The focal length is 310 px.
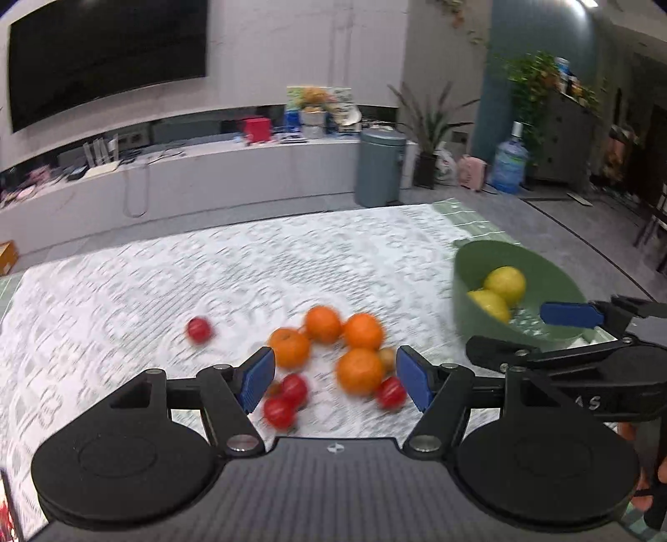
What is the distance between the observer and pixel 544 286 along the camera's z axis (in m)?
0.379

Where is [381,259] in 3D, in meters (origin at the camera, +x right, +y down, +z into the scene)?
(0.073, -0.030, 0.490)

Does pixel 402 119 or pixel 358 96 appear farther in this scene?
pixel 402 119

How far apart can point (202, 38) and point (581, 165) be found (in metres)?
3.539

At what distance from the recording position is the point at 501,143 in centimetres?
205.1

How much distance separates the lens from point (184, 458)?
0.051 metres

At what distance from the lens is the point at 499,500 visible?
0.130 feet

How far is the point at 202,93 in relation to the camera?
1.354 meters

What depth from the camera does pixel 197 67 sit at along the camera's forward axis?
1180 millimetres

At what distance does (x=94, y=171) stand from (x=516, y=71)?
3.004m

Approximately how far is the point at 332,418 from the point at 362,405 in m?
0.034

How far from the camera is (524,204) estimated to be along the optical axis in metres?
1.970

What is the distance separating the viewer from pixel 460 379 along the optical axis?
91 mm

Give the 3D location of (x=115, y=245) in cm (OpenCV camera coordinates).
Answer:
(-107.8, -16.3, 123.9)

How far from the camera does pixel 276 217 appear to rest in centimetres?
150.6

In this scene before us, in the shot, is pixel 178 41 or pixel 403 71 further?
pixel 403 71

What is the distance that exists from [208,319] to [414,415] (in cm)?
26.3

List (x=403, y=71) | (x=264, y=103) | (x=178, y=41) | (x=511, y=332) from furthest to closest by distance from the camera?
(x=403, y=71)
(x=264, y=103)
(x=178, y=41)
(x=511, y=332)

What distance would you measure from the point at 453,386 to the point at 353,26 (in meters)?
2.003

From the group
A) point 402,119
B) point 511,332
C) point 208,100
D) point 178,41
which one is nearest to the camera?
point 511,332

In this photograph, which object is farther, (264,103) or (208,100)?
(264,103)

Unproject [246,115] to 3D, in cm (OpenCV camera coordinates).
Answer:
(-51.1, -94.4, 156.9)

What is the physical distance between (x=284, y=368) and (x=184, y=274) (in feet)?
0.756
